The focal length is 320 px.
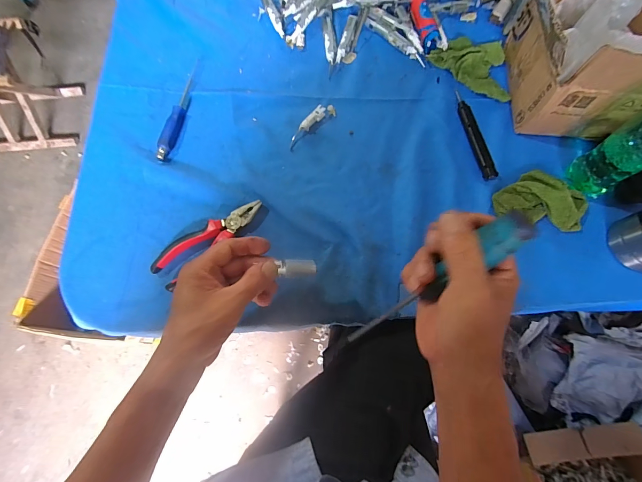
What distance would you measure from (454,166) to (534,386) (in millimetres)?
772

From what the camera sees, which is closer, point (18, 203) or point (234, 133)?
point (234, 133)

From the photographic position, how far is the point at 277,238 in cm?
44.3

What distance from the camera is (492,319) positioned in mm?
241

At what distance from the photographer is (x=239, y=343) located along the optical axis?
104.1cm

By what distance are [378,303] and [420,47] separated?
43.9 centimetres

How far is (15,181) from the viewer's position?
3.865 ft

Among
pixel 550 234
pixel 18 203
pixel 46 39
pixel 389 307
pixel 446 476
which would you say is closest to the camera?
pixel 446 476

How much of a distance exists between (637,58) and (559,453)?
2.847 ft

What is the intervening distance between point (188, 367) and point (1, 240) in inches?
49.33

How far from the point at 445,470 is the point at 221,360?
0.88 metres

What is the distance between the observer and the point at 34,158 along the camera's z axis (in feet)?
3.93

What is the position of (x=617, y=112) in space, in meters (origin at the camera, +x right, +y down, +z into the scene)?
(0.414, -0.179, 0.438)

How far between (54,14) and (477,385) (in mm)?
2023

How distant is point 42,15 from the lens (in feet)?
4.57

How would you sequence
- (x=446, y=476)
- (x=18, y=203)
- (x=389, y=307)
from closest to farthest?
(x=446, y=476) < (x=389, y=307) < (x=18, y=203)

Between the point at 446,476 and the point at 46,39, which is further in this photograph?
the point at 46,39

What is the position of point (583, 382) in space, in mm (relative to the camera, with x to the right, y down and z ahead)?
(681, 365, 829)

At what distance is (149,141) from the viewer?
480 millimetres

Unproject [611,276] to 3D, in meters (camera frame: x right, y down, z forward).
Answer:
(0.405, 0.049, 0.443)

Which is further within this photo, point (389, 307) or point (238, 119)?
point (238, 119)

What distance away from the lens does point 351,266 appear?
0.43 m

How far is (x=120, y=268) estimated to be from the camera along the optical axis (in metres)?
0.43
